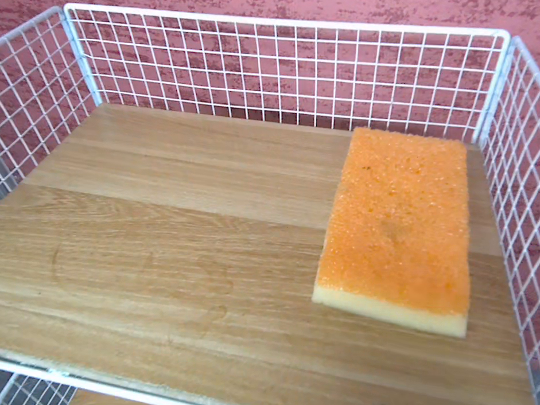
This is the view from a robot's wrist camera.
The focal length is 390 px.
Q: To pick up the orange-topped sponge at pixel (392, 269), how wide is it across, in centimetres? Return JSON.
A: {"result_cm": 6.5}
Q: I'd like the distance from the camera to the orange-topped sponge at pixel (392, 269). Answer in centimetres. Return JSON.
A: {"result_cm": 17.1}
